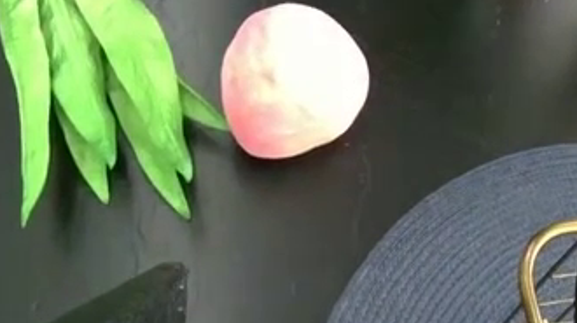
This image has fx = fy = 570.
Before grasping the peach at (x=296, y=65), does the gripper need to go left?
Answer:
Yes.
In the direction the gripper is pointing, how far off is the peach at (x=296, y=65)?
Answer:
17.9 centimeters.
